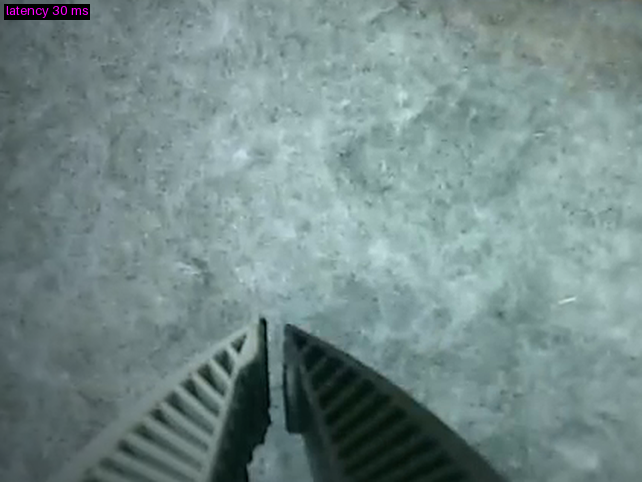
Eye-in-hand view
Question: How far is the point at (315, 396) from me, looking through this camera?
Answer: 11.7 cm.

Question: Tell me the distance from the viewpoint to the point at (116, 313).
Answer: 17.4 cm.

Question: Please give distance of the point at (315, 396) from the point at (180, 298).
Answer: 7.0 cm.

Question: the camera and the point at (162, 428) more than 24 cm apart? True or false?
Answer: False.

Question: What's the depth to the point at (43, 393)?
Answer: 16.9 cm.

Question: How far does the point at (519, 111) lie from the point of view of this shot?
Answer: 19.2 cm.

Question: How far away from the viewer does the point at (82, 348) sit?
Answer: 17.2 cm.

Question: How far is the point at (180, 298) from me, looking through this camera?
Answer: 17.6 cm.

